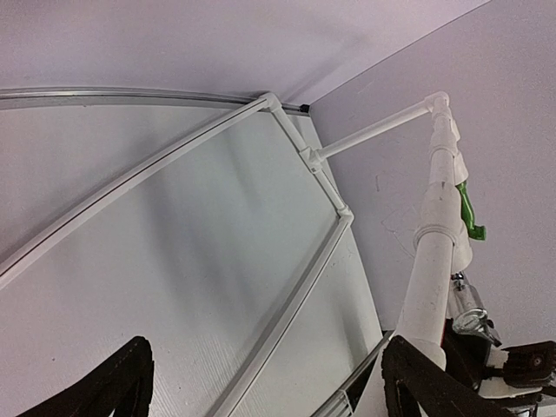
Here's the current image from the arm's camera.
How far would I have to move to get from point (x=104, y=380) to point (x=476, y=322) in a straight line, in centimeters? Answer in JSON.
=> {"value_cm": 28.0}
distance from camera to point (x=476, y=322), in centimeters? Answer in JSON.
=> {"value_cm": 20.8}
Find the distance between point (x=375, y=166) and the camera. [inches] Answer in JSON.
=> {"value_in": 30.4}
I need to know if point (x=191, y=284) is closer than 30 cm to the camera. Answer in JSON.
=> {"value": false}
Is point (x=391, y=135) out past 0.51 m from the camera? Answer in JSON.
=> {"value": true}
